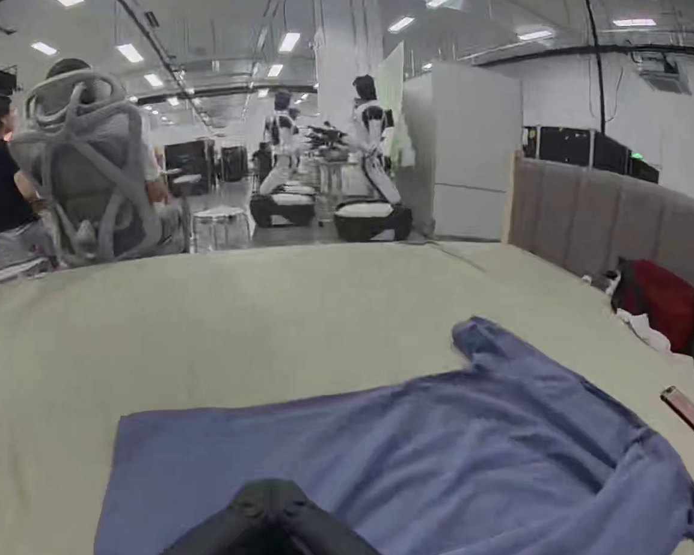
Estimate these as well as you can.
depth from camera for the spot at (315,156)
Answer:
~3.67 m.
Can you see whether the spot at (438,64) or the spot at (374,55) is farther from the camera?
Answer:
The spot at (374,55).
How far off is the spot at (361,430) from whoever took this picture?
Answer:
~0.34 m.
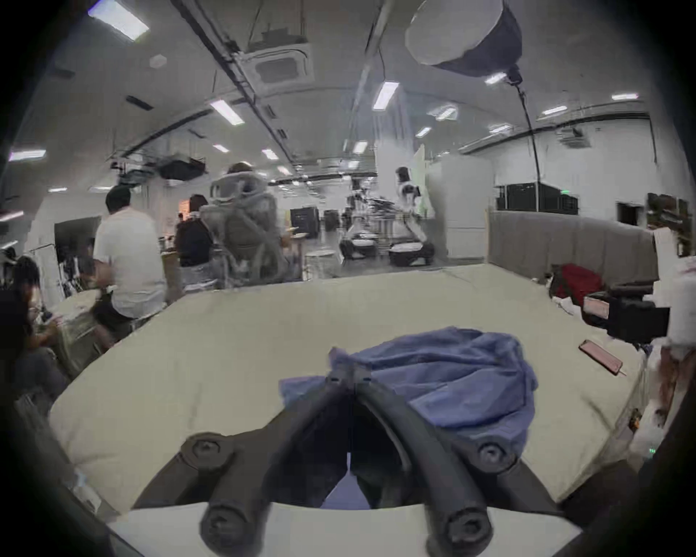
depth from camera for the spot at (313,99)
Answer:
~4.65 m.
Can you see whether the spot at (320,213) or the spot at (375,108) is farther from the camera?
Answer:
The spot at (320,213).
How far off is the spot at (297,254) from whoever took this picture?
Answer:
~1.50 m.
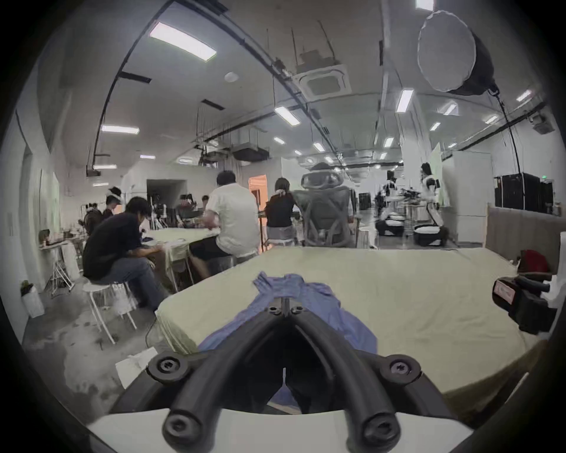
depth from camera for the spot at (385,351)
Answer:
~0.31 m.
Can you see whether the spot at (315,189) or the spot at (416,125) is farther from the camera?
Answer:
The spot at (416,125).
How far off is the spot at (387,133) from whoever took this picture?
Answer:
~5.45 m.
